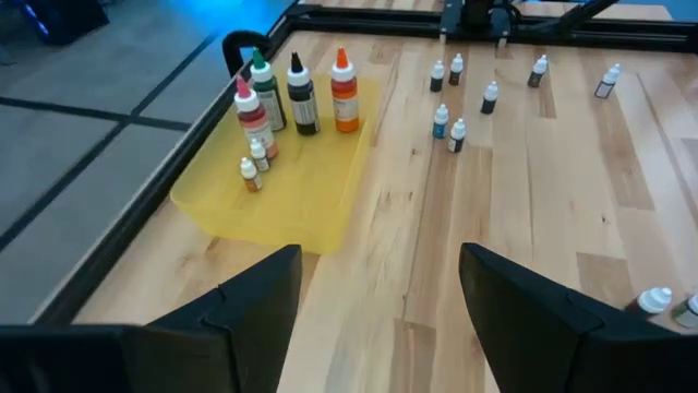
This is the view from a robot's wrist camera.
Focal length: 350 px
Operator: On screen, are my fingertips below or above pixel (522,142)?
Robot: Below.
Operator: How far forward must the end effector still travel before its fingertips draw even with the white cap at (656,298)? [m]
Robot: 0.15 m.
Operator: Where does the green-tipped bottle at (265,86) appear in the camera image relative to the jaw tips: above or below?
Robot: Above.
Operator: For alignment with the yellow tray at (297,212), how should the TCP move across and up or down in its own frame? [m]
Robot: Left: 0.08 m / down: 0.10 m.
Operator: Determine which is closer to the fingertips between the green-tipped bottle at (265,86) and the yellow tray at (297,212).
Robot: The yellow tray.
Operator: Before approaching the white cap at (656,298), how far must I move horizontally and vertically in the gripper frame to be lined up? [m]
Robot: Right: 0.24 m / down: 0.12 m.
